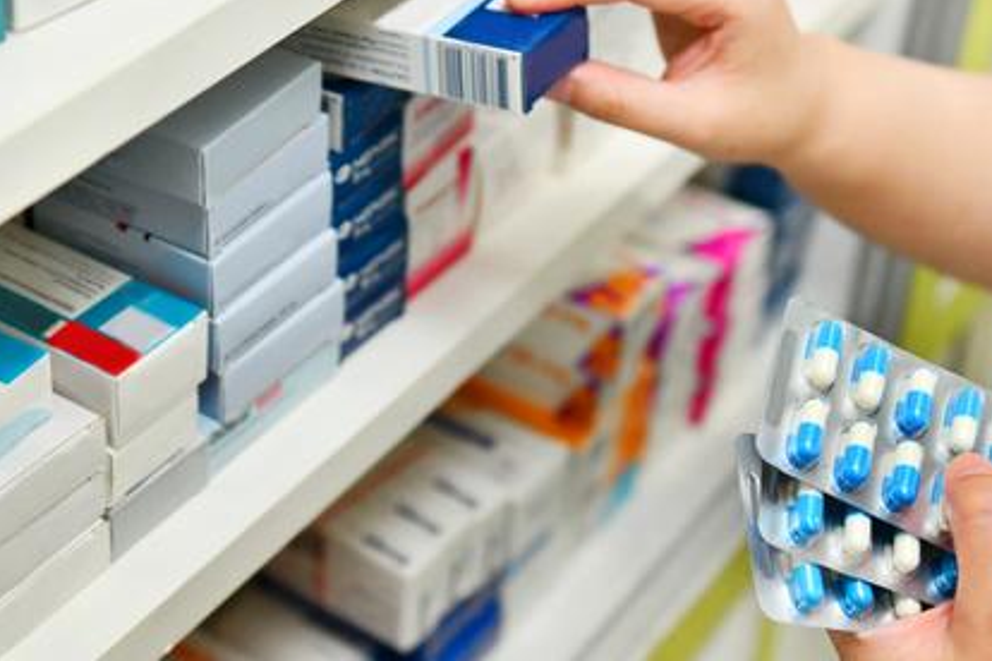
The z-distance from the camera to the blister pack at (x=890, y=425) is 86.8 centimetres.
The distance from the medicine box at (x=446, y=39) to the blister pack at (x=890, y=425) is 18.2 centimetres.
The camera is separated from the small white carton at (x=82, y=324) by 86.6 centimetres.
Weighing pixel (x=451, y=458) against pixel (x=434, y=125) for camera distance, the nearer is pixel (x=434, y=125).
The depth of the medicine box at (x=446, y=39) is 88.1 centimetres.
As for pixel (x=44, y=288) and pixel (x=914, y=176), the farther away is pixel (x=914, y=176).
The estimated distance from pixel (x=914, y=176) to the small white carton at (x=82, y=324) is 35.8 centimetres.
